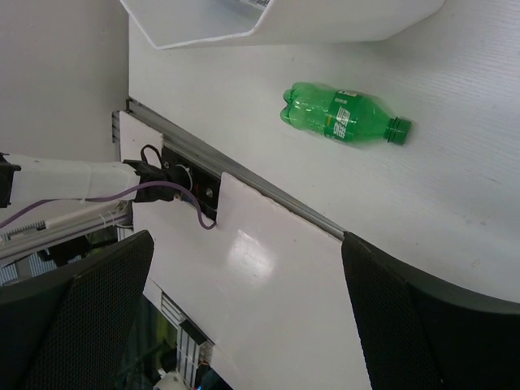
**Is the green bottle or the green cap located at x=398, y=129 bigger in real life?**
The green bottle.

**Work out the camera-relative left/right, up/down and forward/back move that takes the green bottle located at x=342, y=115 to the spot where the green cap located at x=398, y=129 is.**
Right 0.065 m; down 0.018 m; back 0.006 m.

